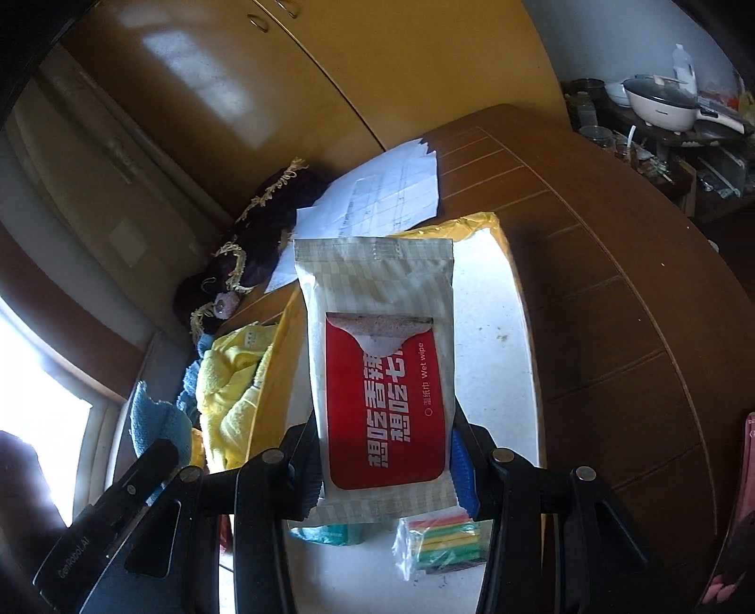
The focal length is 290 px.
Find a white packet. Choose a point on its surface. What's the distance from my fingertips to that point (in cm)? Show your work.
Where the fingertips would meet: pixel (387, 405), depth ≈ 12.9 cm
White packet: pixel (371, 276), depth ≈ 11.0 cm
Forward = object depth - fingertip depth = 11.0 - 12.9 = -1.9 cm
Right of the fingertips ≈ -0.6 cm
Down from the fingertips ≈ -5.5 cm
Straight-line distance = sqrt(forward^2 + right^2 + down^2) = sqrt((-1.9)^2 + (-0.6)^2 + (-5.5)^2) = 5.8 cm
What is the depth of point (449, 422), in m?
0.094
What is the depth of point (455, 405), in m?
0.097
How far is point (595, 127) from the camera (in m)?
0.604
